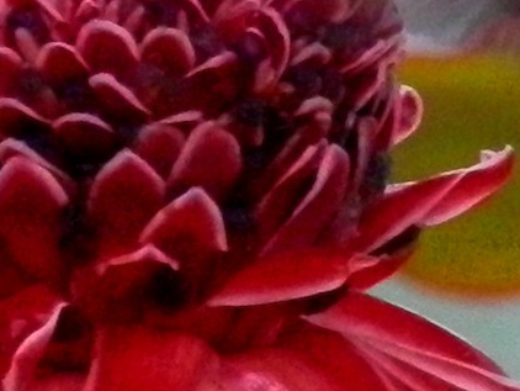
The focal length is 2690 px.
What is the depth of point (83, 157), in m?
0.413
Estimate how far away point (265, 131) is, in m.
0.425
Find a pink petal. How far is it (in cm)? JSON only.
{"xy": [434, 200], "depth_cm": 42.5}
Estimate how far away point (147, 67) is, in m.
0.415
